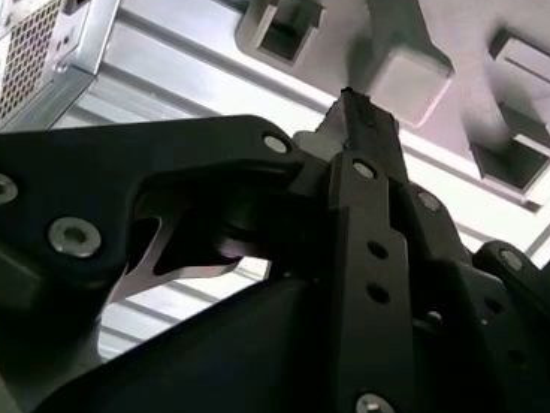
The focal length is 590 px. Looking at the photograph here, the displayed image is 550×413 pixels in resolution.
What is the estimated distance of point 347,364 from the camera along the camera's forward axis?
7.0 centimetres

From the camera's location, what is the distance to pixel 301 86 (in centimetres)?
38.4

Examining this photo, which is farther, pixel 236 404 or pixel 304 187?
pixel 304 187

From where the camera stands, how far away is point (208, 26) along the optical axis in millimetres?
366

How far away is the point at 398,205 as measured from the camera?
0.400 feet

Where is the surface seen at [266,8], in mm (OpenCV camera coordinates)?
(-4, -106, 311)

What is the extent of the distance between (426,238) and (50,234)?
0.066m

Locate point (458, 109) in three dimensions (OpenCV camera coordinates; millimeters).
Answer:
(119, -63, 375)

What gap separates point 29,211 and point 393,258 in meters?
0.053

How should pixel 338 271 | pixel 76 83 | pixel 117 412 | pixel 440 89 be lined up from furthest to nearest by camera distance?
pixel 76 83 > pixel 440 89 > pixel 338 271 > pixel 117 412

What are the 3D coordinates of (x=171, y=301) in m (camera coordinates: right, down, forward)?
(-0.086, 0.079, 0.508)

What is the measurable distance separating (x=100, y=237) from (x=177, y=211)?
27mm

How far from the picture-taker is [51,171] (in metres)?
0.085

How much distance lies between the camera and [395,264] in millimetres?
93

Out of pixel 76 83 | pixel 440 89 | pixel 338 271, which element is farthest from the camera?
pixel 76 83

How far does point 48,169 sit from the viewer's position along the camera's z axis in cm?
8.5

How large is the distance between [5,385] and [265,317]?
0.105ft

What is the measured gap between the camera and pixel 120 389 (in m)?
0.065

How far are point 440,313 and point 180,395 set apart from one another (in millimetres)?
49

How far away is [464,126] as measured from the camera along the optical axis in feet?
1.252

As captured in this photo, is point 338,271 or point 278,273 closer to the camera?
point 338,271

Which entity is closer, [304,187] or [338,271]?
[338,271]
